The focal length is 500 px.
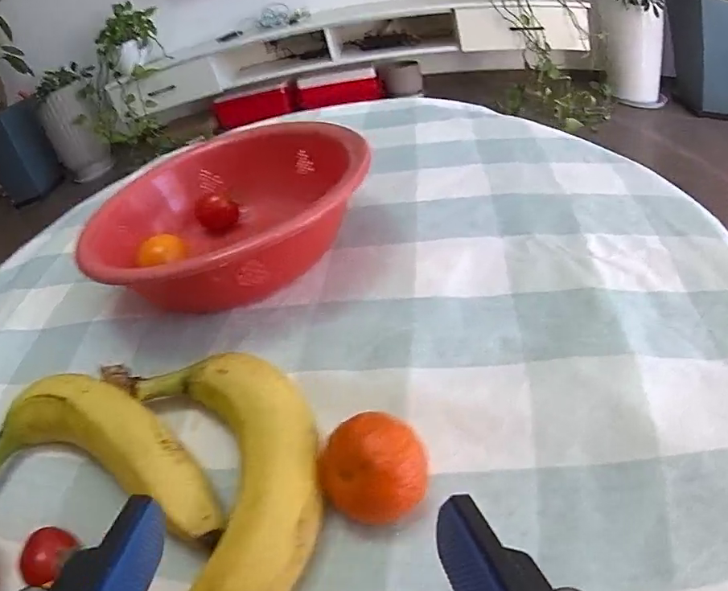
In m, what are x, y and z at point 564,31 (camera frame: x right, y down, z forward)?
(0.783, -1.027, 1.586)

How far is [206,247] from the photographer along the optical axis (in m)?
0.344

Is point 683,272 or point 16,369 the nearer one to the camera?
point 683,272

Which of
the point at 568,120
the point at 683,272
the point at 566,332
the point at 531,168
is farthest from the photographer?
the point at 568,120

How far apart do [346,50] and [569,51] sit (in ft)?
3.098

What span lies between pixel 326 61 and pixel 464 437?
6.401 feet

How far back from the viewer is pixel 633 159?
1385mm

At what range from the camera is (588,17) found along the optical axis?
1.551 meters

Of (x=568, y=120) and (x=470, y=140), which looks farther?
(x=568, y=120)

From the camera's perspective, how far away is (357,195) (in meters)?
0.363

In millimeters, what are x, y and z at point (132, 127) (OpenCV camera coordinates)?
(-1001, -796, 1963)

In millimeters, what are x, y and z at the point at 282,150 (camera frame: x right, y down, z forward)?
(-58, -110, 359)

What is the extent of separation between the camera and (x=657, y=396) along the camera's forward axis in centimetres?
18.4

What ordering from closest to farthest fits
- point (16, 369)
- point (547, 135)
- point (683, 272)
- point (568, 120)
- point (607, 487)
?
point (607, 487), point (683, 272), point (16, 369), point (547, 135), point (568, 120)

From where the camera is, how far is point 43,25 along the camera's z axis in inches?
71.83

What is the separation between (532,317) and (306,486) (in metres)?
0.139

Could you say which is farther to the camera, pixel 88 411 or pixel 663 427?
pixel 88 411

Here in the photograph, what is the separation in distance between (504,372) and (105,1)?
8.194 feet

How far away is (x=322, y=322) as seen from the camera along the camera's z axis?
0.257 metres

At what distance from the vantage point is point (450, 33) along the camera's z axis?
1843mm

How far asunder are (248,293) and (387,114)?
0.318 meters

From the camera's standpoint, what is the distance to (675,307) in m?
0.224

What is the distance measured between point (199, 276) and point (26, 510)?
0.496 ft
